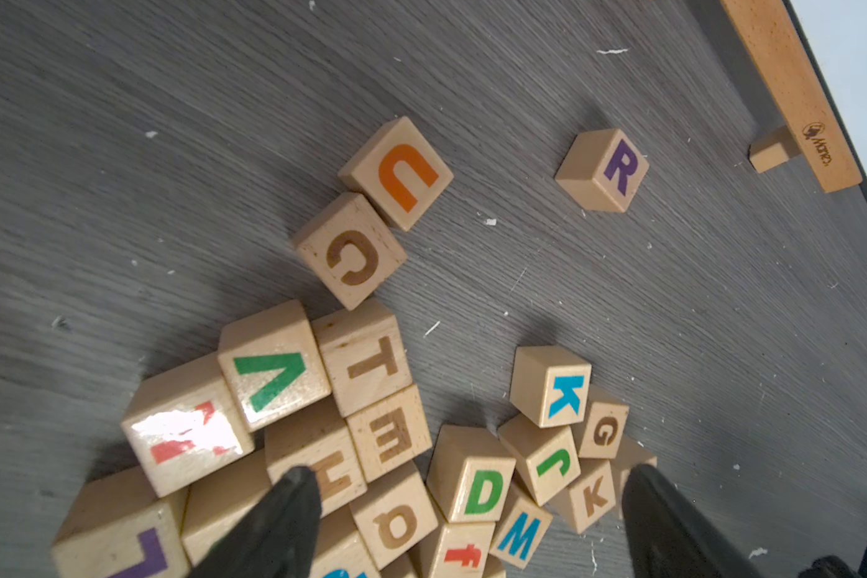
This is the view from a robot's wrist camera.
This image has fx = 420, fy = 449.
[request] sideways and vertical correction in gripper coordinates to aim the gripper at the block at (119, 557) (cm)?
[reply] Move 10.5 centimeters left and 4.7 centimeters down.
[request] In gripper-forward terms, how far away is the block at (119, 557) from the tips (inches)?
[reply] That'd be 0.5 inches.
